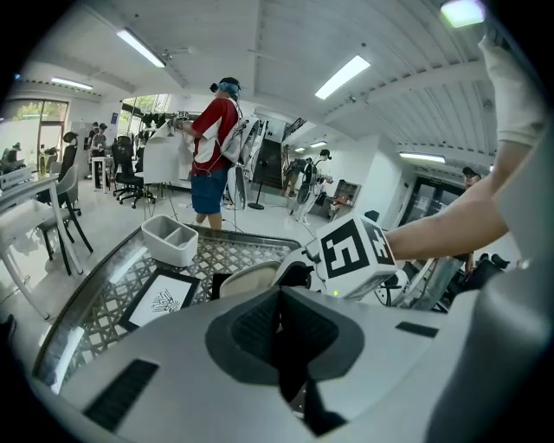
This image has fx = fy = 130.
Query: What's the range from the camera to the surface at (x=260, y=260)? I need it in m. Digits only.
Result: 0.43
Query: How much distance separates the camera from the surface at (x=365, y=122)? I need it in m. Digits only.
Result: 2.31
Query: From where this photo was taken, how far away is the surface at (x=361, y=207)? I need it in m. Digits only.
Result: 3.17
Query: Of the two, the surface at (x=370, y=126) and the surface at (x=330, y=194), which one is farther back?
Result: surface at (x=330, y=194)
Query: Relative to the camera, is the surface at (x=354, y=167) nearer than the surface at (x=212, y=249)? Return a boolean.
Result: False
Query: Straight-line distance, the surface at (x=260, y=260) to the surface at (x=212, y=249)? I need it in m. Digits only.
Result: 0.16
